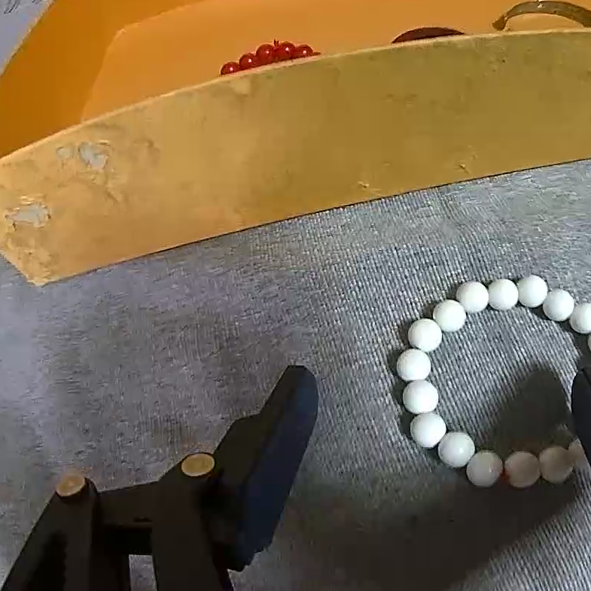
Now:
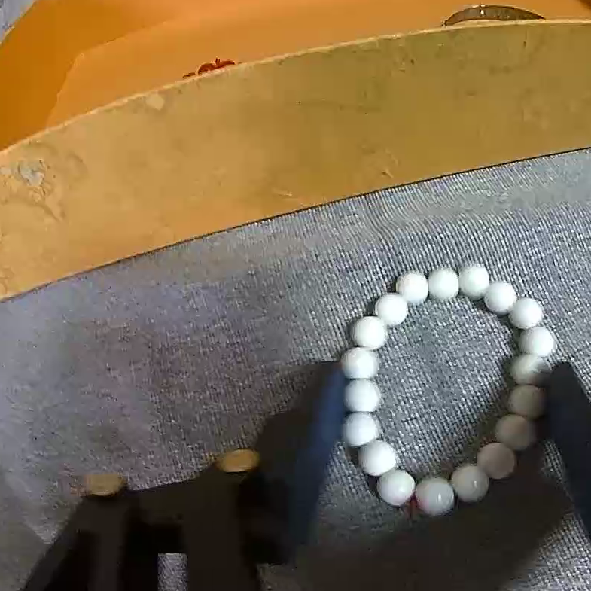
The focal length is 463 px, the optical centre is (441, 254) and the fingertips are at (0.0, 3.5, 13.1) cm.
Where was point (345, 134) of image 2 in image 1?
[432, 128]
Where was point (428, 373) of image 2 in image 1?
[506, 369]
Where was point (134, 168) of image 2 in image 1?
[209, 153]
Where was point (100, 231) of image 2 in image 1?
[164, 216]
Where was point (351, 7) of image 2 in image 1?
out of view
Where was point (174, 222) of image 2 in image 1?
[244, 208]
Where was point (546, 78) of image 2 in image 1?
out of view
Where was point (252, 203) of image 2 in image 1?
[328, 192]
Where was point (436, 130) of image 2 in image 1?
[516, 129]
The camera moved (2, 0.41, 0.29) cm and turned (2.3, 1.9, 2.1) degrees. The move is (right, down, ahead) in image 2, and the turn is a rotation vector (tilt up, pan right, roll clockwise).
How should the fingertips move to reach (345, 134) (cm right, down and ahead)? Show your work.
In image 1: (432, 128)
Lens distortion: small
With the camera's turn undone = (432, 128) rotated by (-2.3, -1.9, -2.1) degrees = (413, 148)
Shift in x = 413 - 345 = 68 px
Pixels from centre = 413 - 441 = -28 px
Depth = (focal length * move right - pixels from centre * move ahead) / shift = (463 * 2 - (-28) * 0.29) / 68 = (926 - (-8.12)) / 68 = 934.12 / 68 = 13.7 cm
Right of the camera ≈ -2.9 cm
Down from the camera ≈ -3.7 cm
From the fingertips = (right, down, depth) - fingertips = (-2.9, -3.7, 13.7) - (0.0, 3.5, 13.1) = (-2.9, -7.2, 0.6) cm
Would closing now pinch that exact spot? no
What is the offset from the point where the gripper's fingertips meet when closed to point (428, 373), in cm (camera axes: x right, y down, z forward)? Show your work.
In image 1: (506, 369)
Lens distortion: small
With the camera's turn undone = (506, 369) rotated by (-2.3, -1.9, -2.1) degrees = (496, 386)
Shift in x = 496 - 428 = 68 px
Pixels from centre = 496 - 441 = 55 px
Depth = (focal length * move right - pixels from centre * move ahead) / shift = (463 * 2 - 55 * 0.29) / 68 = (926 - 15.95) / 68 = 910.05 / 68 = 13.4 cm
Right of the camera = (x - centre x) * depth / focal length = (428 - 441) * 13.4 / 463 = -0.4 cm
Down from the camera = (y - centre y) * depth / focal length = (373 - 254) * 13.4 / 463 = 3.4 cm
From the fingertips = (right, down, depth) - fingertips = (-0.4, 3.4, 13.4) - (0.0, 3.5, 13.1) = (-0.4, -0.1, 0.3) cm
Would closing now pinch that exact spot? yes
